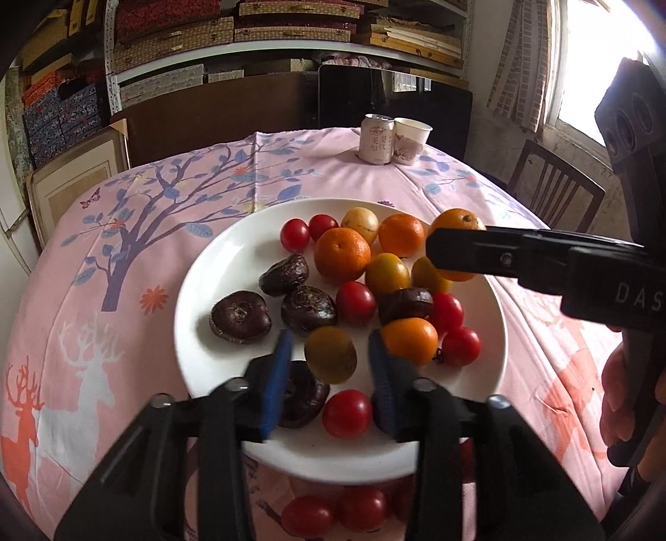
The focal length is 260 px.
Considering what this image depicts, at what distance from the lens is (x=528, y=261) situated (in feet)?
0.23

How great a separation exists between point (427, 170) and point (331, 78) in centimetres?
79.4

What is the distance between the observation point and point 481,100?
3.565 ft

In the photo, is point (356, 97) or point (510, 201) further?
point (356, 97)

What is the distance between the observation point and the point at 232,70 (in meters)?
0.82

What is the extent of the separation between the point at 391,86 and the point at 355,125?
282mm

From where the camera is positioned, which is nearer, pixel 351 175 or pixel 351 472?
pixel 351 472

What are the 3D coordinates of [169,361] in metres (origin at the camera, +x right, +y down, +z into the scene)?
(-0.126, 0.068, 0.164)

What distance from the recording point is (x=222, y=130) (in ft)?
2.98

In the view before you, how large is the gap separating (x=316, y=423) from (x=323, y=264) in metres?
0.12

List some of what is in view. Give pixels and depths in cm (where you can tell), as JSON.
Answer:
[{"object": "wooden chair", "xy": [552, 191]}, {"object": "white plate", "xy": [217, 266], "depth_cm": 20.1}, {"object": "drink can", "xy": [376, 140], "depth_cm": 41.0}, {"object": "blurred yellow-green fruit", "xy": [331, 354], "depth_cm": 11.1}, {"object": "paper cup", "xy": [410, 140], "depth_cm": 41.3}]

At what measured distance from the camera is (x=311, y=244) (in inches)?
9.73

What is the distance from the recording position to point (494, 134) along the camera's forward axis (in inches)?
44.68

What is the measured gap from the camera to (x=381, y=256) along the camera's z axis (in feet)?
0.65

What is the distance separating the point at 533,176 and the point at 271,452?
1.02m

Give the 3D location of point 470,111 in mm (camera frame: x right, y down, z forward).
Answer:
(838, -971, 1128)

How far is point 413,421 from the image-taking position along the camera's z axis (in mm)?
64

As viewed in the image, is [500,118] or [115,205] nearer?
[115,205]
